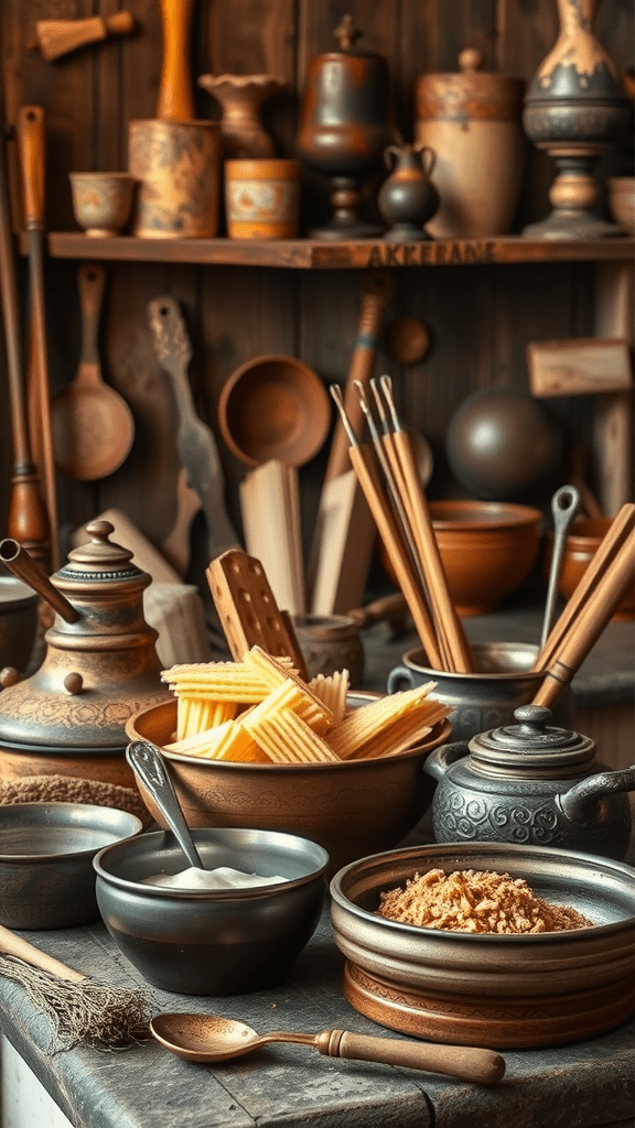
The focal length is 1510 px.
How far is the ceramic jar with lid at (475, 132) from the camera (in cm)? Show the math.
Opposite edges: (469, 48), (469, 238)
Real size ≈ 33.8 cm
Size in pixels = 238 - 48 = 190 px
Distance from the camera = focal length × real size / size in pixels = 1510 × 33.8 / 190 = 268.6 cm
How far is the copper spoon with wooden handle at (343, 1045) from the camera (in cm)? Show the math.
Opposite edges: (151, 1033), (504, 1060)
Real size ≈ 22.5 cm
Size in pixels = √((504 - 151)² + (1060 - 1033)²) = 354 px
Distance from the camera = focal length × real size / size in pixels = 1510 × 22.5 / 354 = 96.0 cm
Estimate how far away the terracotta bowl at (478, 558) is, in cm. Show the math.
Opposite edges: (472, 499), (472, 616)
Real size ≈ 20.7 cm
Size in pixels = 616 - 499 = 117 px
Distance from the camera = focal length × real size / size in pixels = 1510 × 20.7 / 117 = 267.2 cm
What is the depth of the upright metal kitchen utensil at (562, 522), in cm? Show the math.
Opposite edges: (575, 487), (540, 647)
Real size ≈ 16.8 cm
Size in pixels = √((575 - 540)² + (647 - 487)²) = 164 px
Distance from the camera = focal length × real size / size in pixels = 1510 × 16.8 / 164 = 154.7 cm
